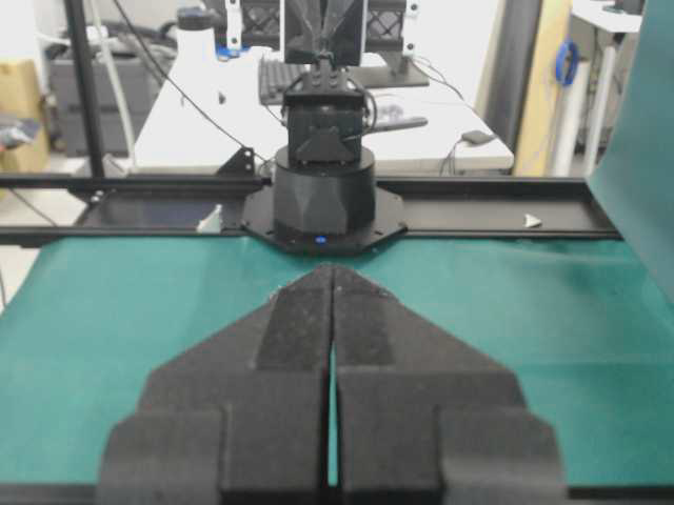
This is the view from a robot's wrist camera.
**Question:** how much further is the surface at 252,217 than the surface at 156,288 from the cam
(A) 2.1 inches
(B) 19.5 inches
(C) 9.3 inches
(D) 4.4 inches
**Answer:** D

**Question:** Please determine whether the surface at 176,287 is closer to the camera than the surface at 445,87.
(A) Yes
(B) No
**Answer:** A

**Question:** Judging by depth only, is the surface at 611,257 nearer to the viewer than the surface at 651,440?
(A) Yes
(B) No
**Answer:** B

